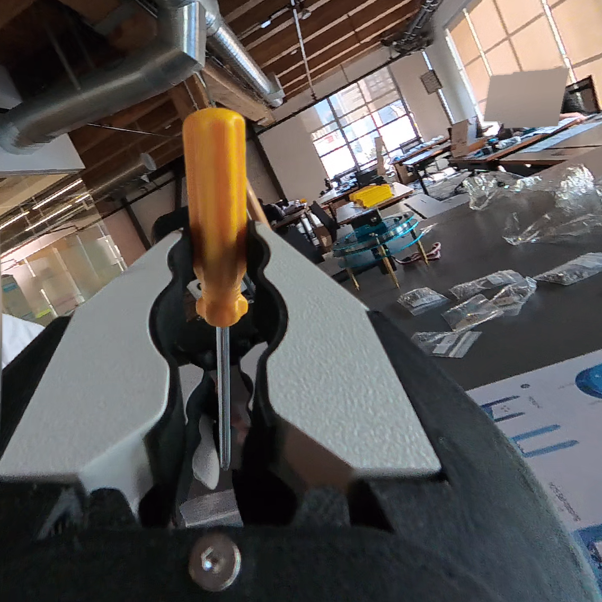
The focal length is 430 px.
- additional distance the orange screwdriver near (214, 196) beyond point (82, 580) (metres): 0.069
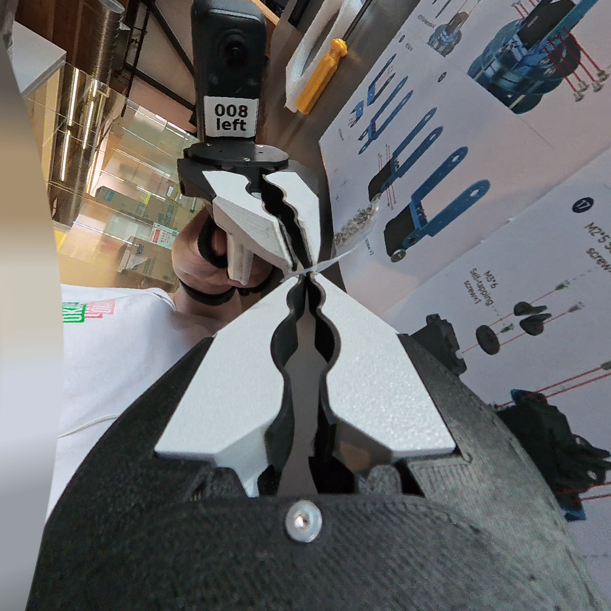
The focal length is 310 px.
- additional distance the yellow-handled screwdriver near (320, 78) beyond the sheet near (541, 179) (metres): 0.205
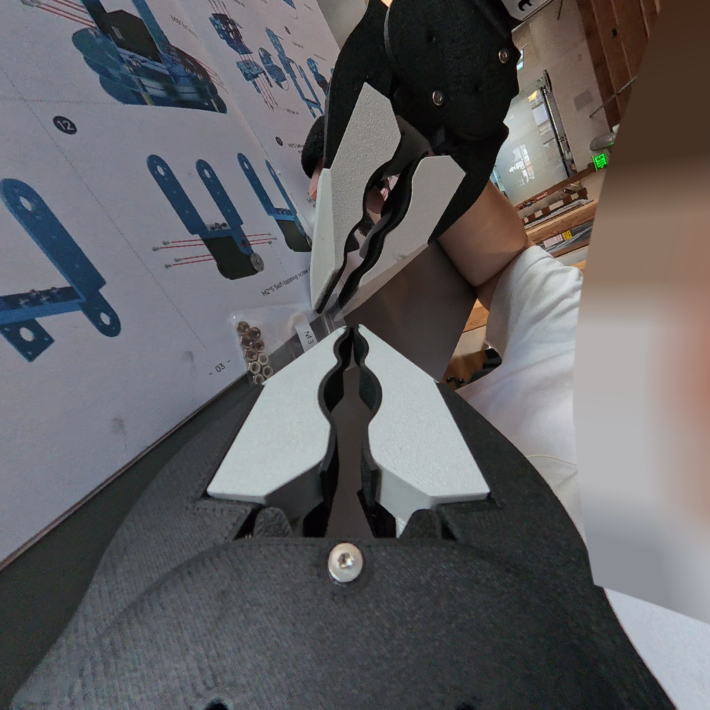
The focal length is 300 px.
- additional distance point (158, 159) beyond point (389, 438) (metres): 0.034
